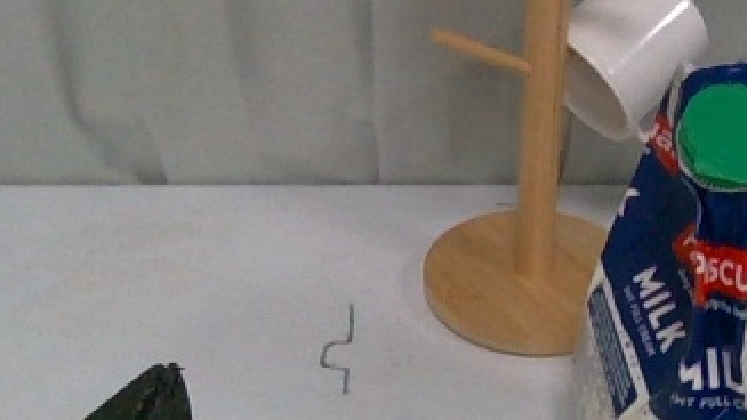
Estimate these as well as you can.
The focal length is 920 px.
Tell me if the tool tip is pointed at the green cap with no more than 4 cm of miss. -> nope
Tell me how far into the scene the green cap sits, measured from the camera. In centimeters, please. Reply in plain English. -> That's 26.6 cm.
